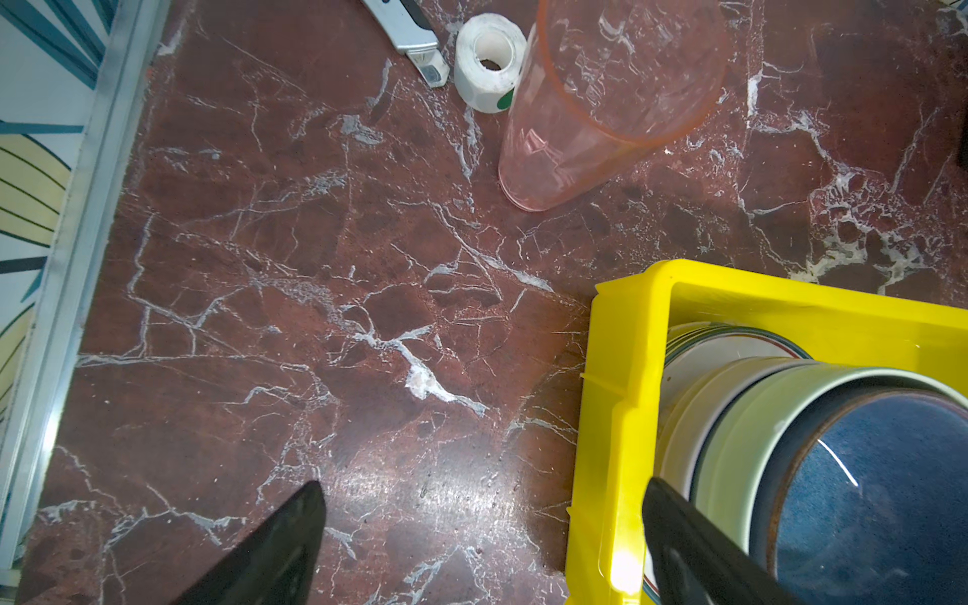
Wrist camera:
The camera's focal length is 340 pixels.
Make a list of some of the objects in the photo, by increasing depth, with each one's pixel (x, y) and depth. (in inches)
1. white bowl: [691, 418]; 7.6 in
2. white plate: [705, 356]; 9.6 in
3. white tape roll: [490, 48]; 9.8 in
4. gray utility knife: [411, 34]; 9.8 in

